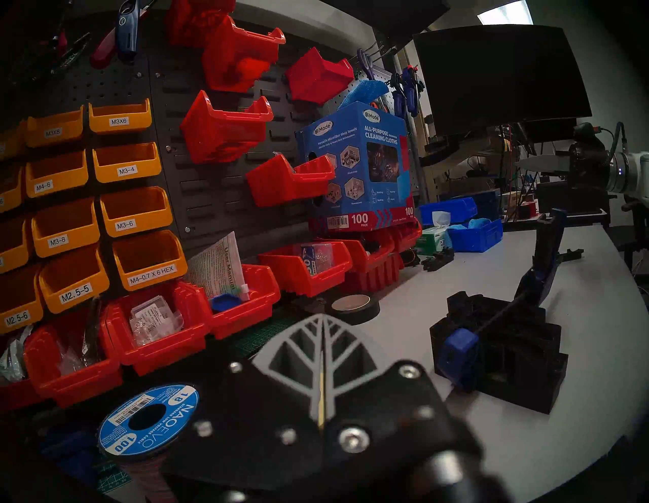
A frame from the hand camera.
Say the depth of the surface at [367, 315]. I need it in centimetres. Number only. 45.3
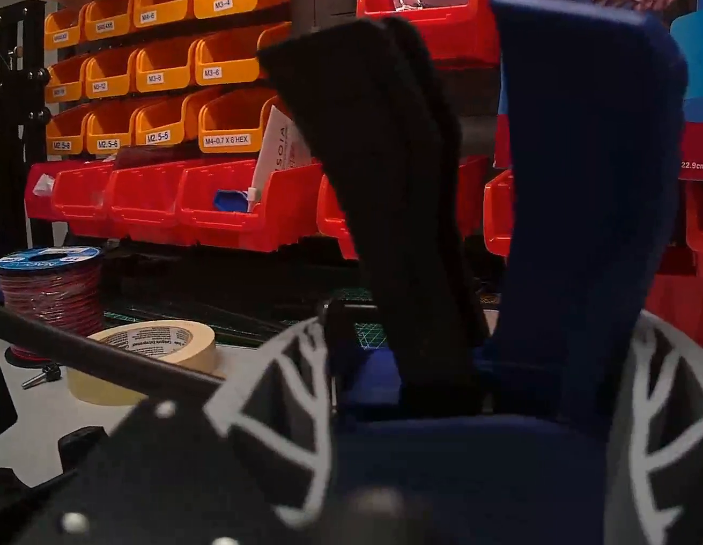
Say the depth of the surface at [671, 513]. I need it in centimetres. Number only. 6.3
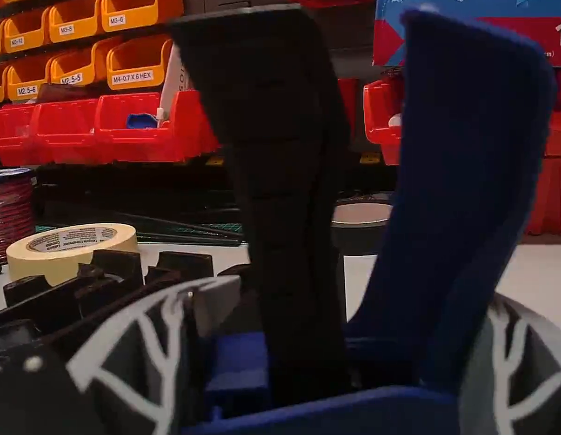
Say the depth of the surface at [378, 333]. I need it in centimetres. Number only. 10.4
